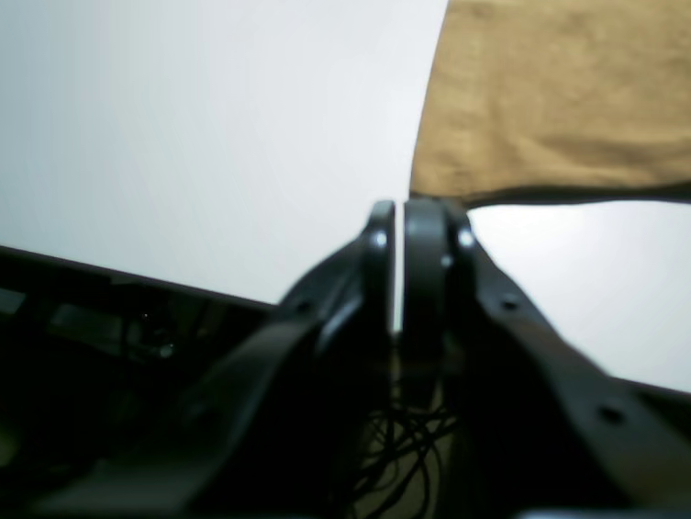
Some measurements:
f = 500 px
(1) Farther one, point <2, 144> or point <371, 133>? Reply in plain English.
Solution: Looking at point <2, 144> and point <371, 133>, the one further back is point <2, 144>.
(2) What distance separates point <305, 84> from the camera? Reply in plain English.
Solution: The depth of point <305, 84> is 8.9 in.
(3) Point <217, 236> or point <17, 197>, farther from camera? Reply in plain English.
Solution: Of point <217, 236> and point <17, 197>, the camera is farther from point <17, 197>.
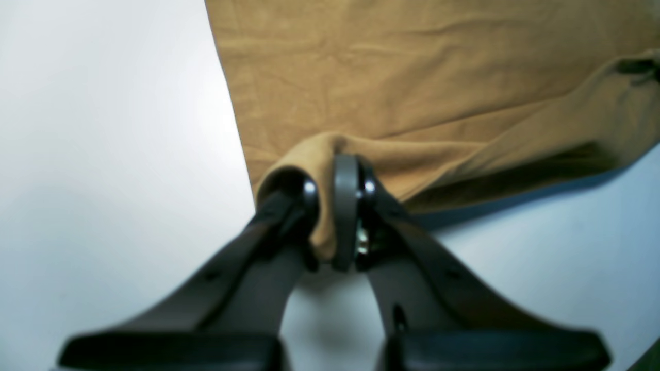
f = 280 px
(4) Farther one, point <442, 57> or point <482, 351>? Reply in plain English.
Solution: Looking at point <442, 57> and point <482, 351>, the one further back is point <442, 57>.
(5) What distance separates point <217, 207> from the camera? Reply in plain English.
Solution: The depth of point <217, 207> is 8.1 in.
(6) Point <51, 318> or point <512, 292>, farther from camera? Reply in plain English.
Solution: Of point <51, 318> and point <512, 292>, the camera is farther from point <512, 292>.
